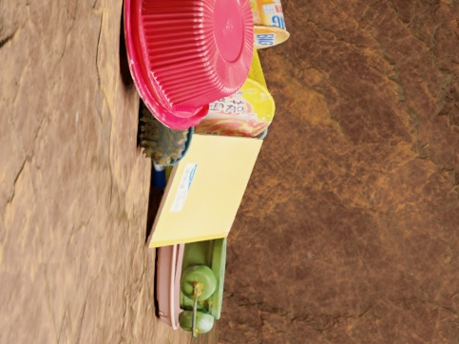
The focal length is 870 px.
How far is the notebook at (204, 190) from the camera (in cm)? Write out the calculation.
Edges: (147, 245), (261, 140)
Real span: about 19.5 cm
Span in the image = sqrt((261 - 147)^2 + (245 - 140)^2) = 155 px
Depth = focal length * real span / span in the image = 870 * 19.5 / 155 = 109.5 cm
